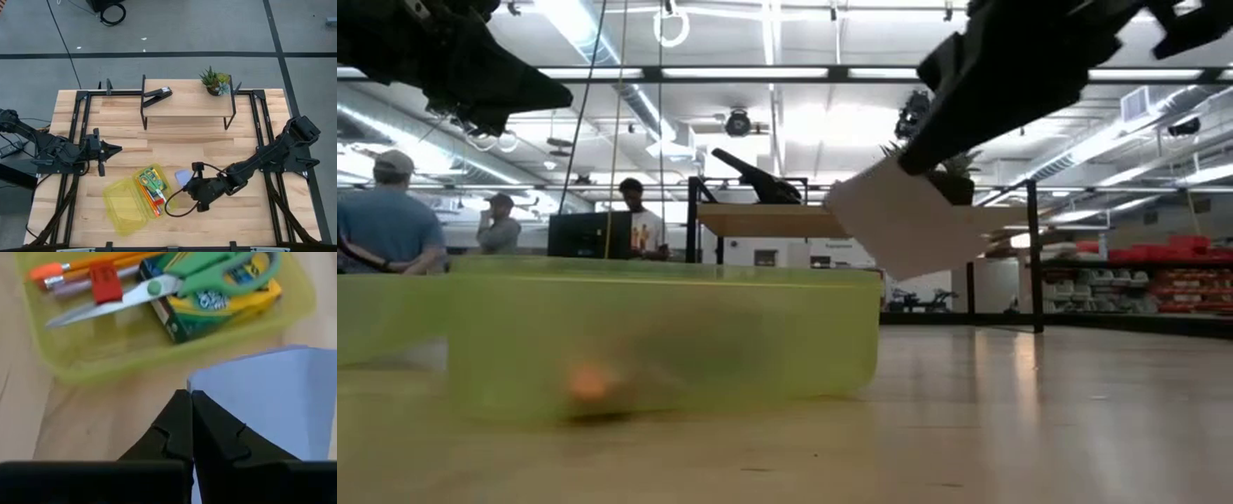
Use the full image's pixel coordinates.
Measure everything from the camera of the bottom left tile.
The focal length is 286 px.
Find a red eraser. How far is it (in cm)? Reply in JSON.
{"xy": [104, 283], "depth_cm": 20.6}
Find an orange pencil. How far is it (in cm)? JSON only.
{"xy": [106, 258], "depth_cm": 23.5}
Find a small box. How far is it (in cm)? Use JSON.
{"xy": [224, 300], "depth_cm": 22.2}
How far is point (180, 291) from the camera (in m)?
0.212
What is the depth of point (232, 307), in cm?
22.3
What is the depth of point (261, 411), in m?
0.130
